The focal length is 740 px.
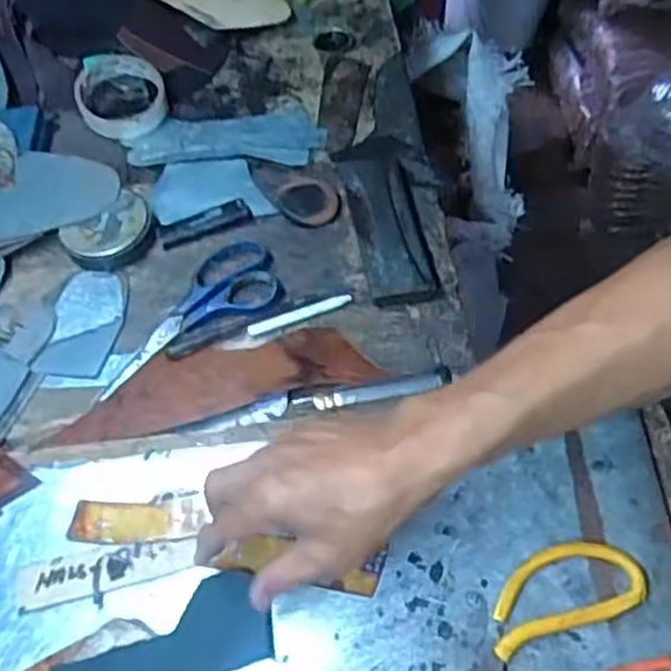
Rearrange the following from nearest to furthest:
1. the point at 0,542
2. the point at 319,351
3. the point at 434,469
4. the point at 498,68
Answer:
the point at 434,469, the point at 0,542, the point at 319,351, the point at 498,68

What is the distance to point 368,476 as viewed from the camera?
1.294 ft

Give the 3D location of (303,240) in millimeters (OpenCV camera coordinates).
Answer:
(-28, -83, 648)

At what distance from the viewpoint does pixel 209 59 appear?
806 millimetres

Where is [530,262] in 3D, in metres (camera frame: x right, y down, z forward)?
(0.465, -0.175, 1.756)

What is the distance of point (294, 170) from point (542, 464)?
36.7 cm

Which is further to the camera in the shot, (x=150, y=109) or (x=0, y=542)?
(x=150, y=109)

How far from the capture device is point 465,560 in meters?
0.462

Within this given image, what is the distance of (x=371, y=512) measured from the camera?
0.392 metres

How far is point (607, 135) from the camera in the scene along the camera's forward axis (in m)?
1.595

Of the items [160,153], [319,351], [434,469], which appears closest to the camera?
[434,469]

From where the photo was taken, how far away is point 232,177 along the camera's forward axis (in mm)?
676

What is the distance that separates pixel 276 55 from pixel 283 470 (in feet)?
1.803

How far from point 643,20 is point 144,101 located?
1387mm

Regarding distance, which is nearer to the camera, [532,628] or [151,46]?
[532,628]

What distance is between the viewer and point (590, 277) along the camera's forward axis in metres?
1.718

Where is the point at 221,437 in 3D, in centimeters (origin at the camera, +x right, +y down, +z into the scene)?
(-7.9, 7.1, 52.4)

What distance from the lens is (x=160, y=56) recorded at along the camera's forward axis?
2.637 feet

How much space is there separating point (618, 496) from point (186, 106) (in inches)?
22.25

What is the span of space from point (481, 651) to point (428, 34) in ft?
2.594

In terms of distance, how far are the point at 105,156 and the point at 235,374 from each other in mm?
308

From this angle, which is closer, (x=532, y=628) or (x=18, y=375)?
(x=532, y=628)

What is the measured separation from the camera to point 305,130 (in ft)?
2.427
